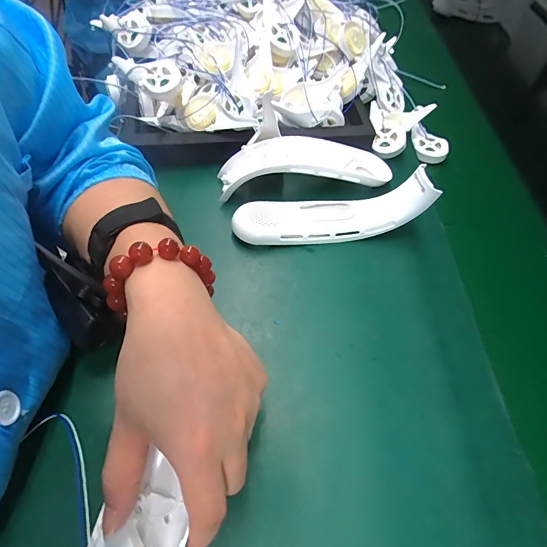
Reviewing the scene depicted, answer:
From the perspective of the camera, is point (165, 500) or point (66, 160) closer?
point (165, 500)

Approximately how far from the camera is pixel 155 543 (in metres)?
0.21

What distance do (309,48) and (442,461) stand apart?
48.4 centimetres

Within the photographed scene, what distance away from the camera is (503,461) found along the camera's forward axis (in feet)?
0.84

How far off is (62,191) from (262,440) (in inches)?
9.68

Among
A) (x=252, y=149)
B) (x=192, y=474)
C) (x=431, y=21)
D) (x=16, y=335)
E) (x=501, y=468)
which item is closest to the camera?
(x=192, y=474)

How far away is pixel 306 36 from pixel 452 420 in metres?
0.48

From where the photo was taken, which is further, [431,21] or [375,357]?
[431,21]

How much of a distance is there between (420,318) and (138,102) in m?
0.41

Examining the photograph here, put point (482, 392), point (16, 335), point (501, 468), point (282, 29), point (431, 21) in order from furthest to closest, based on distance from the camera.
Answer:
1. point (431, 21)
2. point (282, 29)
3. point (482, 392)
4. point (501, 468)
5. point (16, 335)

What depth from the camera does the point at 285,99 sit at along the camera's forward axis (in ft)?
1.41

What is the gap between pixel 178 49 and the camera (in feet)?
1.53

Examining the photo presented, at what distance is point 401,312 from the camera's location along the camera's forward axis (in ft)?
1.07

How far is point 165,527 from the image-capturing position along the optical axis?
217mm

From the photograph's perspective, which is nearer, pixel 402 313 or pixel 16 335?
pixel 16 335

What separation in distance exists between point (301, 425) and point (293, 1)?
52.9 centimetres

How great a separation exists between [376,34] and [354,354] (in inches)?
17.38

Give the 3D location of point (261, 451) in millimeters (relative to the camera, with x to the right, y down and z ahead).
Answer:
(-9, 132, 263)

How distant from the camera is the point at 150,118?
0.42 m

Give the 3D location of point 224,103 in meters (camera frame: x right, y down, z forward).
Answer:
(-0.057, -0.200, 0.417)

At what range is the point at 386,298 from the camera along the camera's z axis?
33.9 centimetres

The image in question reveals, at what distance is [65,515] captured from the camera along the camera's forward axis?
0.24 meters

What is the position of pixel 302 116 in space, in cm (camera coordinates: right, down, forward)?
(3.5, -18.9, 42.8)
